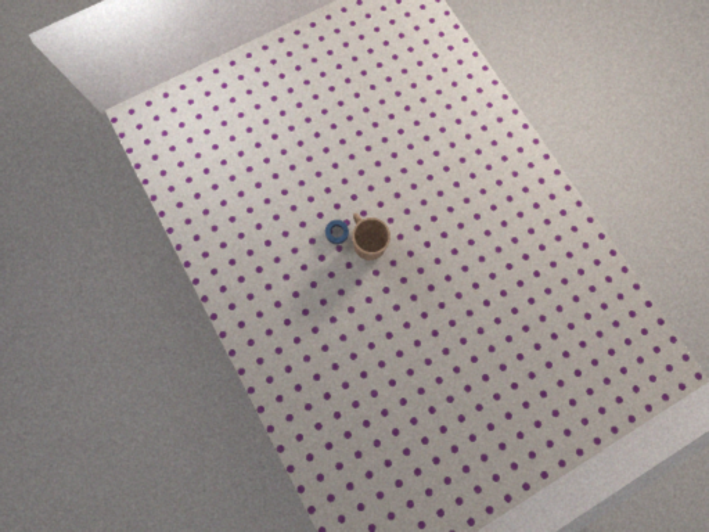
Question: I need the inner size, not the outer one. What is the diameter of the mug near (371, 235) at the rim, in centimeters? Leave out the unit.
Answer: 8

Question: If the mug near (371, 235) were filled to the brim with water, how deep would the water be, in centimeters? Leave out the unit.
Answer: 8

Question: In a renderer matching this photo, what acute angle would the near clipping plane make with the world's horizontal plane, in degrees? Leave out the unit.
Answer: 12

